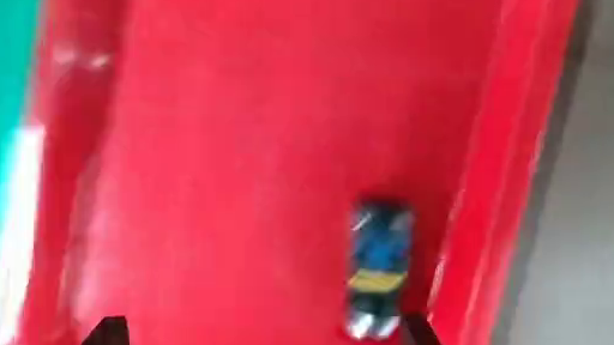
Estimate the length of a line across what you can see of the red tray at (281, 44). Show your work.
Actual size ≈ 26.1 cm
Edges: (32, 108), (530, 177)
Apparent size = √((530 - 32)² + (177 - 108)²) = 503 px
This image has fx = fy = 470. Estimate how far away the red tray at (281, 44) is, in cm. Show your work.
Distance = focal length × actual size / apparent size = 470 × 26.1 / 503 = 24.4 cm
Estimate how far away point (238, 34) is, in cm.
26.4
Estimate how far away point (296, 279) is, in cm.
27.1
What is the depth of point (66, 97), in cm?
25.5
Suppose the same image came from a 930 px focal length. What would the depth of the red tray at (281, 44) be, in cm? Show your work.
Distance = focal length × actual size / apparent size = 930 × 26.1 / 503 = 48.3 cm
